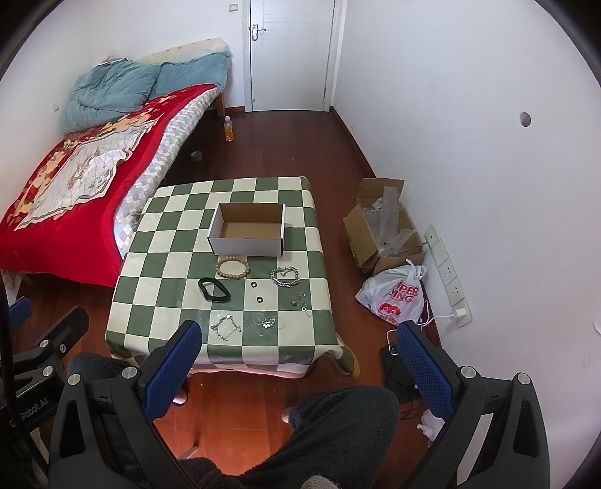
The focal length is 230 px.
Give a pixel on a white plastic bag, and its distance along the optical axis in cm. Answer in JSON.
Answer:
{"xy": [395, 296], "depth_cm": 84.2}

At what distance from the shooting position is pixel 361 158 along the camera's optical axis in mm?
1633

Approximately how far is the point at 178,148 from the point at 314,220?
882mm

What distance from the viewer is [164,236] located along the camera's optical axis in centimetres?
60.4

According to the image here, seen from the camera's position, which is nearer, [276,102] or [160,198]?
[160,198]

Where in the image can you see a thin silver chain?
(225,327)

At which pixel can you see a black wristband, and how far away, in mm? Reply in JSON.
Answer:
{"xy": [213, 289], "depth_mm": 524}

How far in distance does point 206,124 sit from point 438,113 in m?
2.173

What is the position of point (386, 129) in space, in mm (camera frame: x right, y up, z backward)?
(533, 765, -1187)

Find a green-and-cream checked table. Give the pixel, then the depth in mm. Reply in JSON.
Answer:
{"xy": [169, 263], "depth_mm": 556}

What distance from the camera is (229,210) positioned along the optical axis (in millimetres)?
612

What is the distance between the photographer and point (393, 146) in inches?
45.34

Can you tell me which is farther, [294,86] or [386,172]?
[294,86]

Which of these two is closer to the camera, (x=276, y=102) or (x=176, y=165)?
(x=176, y=165)

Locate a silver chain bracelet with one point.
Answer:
[286, 277]

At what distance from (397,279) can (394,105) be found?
0.977m

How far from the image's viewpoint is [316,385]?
2.619 feet

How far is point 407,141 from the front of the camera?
98.9 cm

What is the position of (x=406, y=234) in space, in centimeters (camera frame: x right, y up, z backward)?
(48.1, 9.6, -95.4)

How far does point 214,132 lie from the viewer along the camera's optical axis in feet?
6.181

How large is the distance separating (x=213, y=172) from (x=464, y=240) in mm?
1568

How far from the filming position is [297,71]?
6.123 feet

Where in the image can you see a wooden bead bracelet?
(233, 267)
